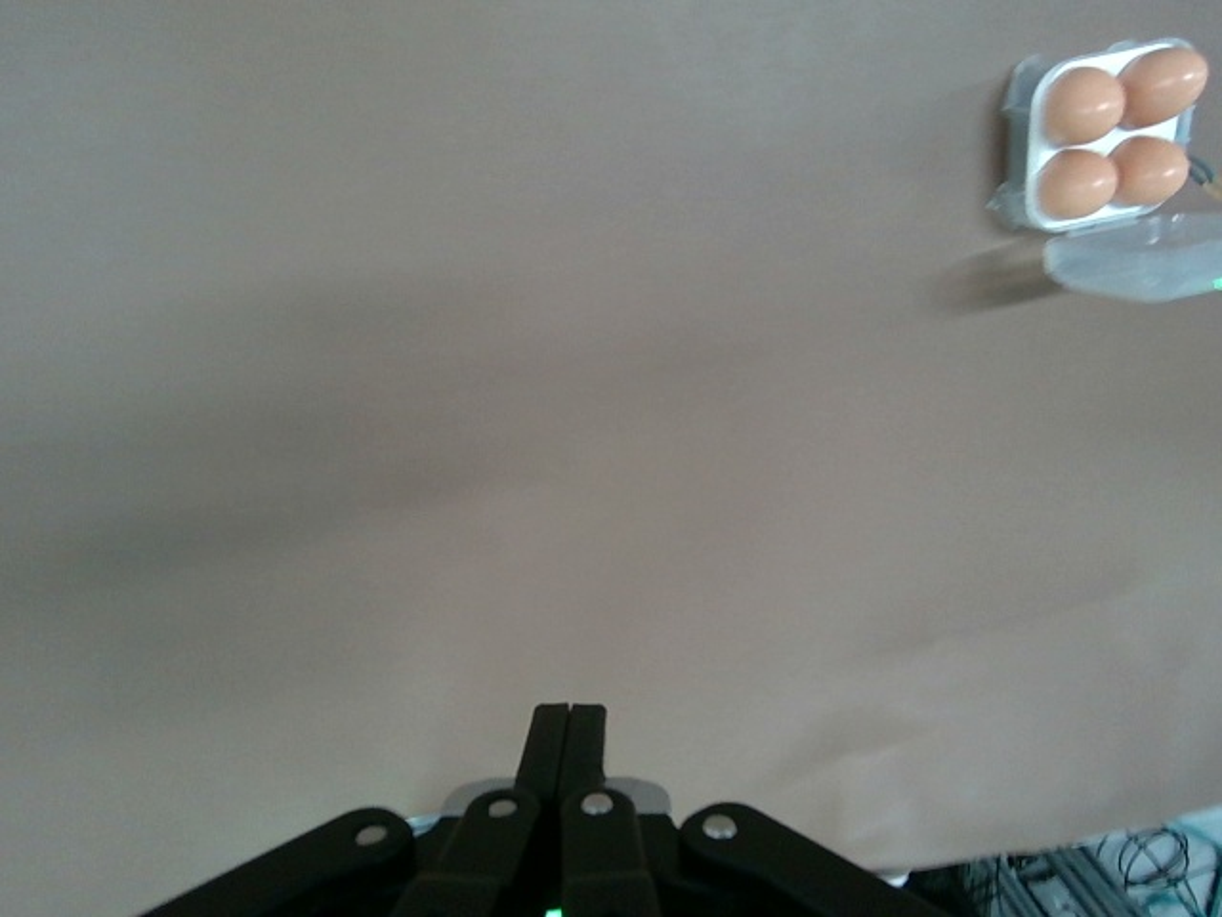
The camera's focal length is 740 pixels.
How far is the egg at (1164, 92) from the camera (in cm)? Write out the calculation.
Physical size: about 3.9 cm
Opposite edges: (1151, 52), (1172, 115)
Size in pixels = sqrt((1172 - 1151)^2 + (115 - 52)^2) = 66 px
Distance from the camera = focal length * physical size / size in pixels = 740 * 3.9 / 66 = 43.7 cm
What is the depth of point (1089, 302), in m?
0.534
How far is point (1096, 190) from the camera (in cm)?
44.9
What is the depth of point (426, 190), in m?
0.441
